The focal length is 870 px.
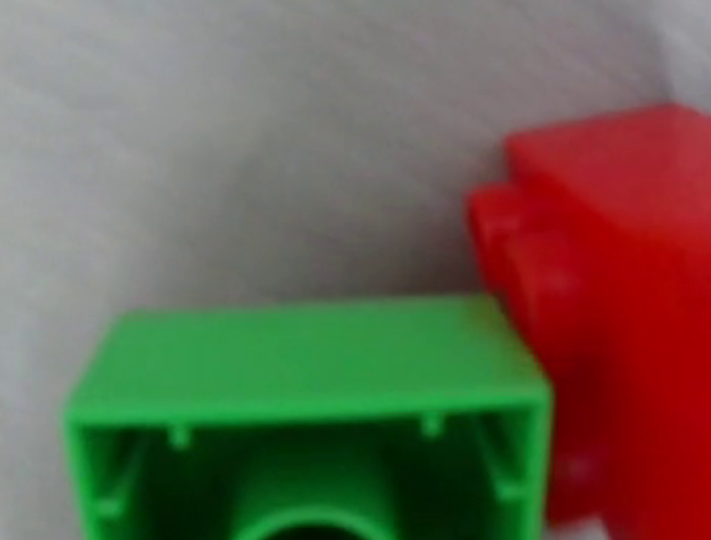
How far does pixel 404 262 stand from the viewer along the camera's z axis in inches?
3.46

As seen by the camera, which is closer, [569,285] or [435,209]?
[569,285]

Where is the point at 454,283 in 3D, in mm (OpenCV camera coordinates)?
(10, 1, 89)

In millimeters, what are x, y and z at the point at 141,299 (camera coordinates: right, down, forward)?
(-22, 3, 87)

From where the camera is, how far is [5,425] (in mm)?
89

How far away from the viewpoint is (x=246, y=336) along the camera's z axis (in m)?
0.063

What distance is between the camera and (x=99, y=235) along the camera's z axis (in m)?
0.085

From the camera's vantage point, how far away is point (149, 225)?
85mm

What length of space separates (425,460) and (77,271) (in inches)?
1.65

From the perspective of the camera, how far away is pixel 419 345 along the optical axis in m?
0.060

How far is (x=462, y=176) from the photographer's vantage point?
8.6 centimetres

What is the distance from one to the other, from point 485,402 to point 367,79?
4.0 centimetres

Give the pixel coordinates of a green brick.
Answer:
(312, 440)

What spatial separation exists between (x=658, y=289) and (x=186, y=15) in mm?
51

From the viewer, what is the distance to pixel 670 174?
6.4 centimetres

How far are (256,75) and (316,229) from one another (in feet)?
0.054
